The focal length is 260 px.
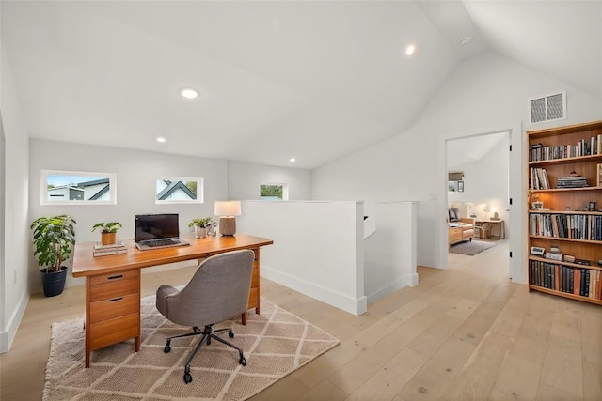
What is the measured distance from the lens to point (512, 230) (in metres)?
3.66

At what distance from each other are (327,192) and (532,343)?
4.64 meters

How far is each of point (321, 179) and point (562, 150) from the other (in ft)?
14.2

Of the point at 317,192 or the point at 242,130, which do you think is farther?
the point at 317,192

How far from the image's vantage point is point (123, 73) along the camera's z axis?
2.37m

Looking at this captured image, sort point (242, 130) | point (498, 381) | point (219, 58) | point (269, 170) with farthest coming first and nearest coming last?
point (269, 170)
point (242, 130)
point (219, 58)
point (498, 381)

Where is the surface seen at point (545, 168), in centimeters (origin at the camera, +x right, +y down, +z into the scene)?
(318, -42, 334)

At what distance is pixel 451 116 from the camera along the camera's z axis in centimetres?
424

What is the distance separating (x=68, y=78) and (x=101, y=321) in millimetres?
2148

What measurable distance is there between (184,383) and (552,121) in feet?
16.0

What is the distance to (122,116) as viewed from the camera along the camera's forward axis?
9.91 feet

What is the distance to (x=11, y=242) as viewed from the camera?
91.0 inches

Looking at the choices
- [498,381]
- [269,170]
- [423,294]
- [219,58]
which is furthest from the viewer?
[269,170]

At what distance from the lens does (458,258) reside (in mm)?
5051

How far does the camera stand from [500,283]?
358 cm

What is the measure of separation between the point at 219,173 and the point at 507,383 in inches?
185

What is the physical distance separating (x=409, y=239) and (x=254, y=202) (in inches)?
93.8

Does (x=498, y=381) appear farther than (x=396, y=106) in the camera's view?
No

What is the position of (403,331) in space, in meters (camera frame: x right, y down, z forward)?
(0.93, 1.18, 2.32)

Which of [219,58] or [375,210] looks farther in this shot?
[375,210]

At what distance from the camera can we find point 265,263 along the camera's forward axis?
3979mm

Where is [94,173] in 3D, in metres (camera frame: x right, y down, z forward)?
(-2.98, -0.39, 3.71)

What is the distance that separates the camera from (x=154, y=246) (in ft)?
7.33
